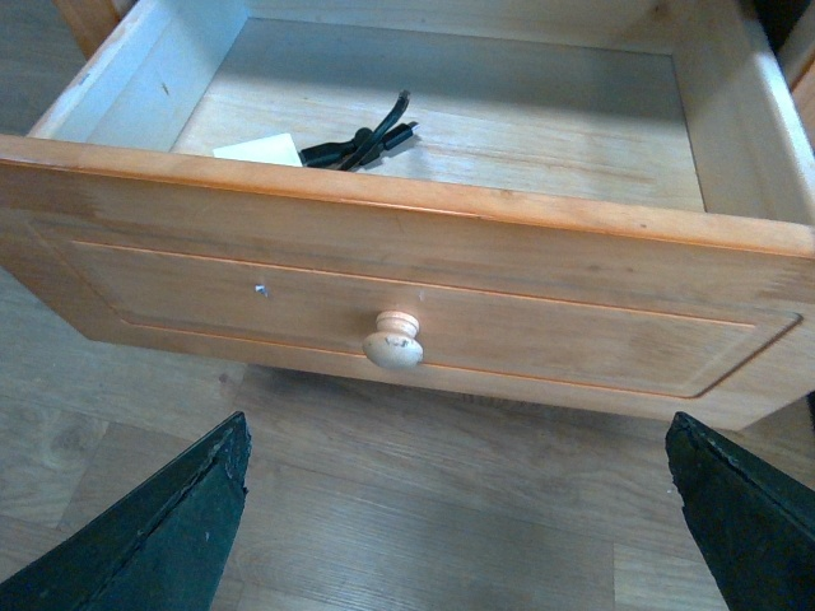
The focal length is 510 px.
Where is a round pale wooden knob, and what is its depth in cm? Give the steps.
Location: (391, 349)
Edges: (392, 311), (392, 368)
Apparent size = 368 - 311 = 57 px
Physical size ~ 2.4 cm
Distance from the camera = focal length * physical size / apparent size = 510 * 2.4 / 57 = 21.5 cm
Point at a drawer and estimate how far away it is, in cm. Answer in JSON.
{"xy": [590, 225], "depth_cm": 15.6}
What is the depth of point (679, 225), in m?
0.156
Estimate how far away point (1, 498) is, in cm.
50.1
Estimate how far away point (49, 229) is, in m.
0.200
